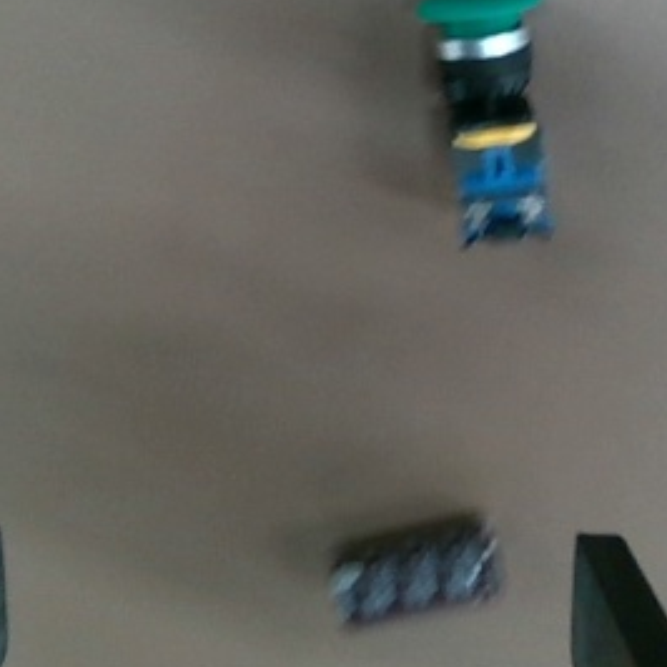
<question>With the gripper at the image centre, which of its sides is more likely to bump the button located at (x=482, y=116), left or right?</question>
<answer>right</answer>
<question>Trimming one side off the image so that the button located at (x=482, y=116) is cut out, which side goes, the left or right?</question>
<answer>right</answer>
